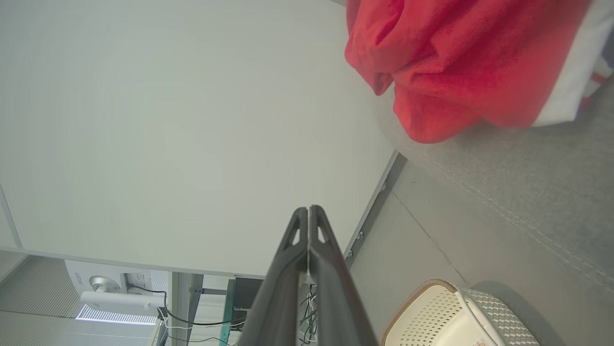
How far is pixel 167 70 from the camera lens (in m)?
0.583

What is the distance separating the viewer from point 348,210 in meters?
0.891

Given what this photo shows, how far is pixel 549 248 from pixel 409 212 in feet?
2.142

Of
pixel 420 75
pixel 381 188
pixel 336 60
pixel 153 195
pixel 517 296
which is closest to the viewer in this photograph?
pixel 420 75

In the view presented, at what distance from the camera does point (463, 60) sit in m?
0.136

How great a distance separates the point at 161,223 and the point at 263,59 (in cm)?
61.9

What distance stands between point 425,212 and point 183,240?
2.701ft

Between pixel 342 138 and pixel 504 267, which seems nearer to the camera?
pixel 504 267

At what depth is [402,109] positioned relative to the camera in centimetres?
20.2

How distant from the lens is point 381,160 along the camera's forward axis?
0.809 m

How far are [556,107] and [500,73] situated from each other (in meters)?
0.035

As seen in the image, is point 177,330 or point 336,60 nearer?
point 336,60

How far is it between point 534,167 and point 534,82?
56 mm

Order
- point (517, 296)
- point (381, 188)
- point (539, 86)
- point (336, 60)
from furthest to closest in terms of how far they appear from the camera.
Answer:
point (381, 188)
point (336, 60)
point (517, 296)
point (539, 86)

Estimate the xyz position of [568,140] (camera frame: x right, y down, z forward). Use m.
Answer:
(0.147, -0.029, 0.126)

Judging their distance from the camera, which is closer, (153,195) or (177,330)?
(153,195)

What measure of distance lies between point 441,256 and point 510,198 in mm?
531

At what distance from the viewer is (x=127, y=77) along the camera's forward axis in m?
0.574

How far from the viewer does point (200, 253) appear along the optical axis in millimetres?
885

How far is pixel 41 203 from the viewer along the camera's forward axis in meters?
0.688

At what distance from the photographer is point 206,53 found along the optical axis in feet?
1.907

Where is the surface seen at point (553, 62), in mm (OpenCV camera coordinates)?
(126, -66, 114)

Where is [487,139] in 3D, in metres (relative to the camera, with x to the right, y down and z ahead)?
(0.139, -0.041, 0.178)
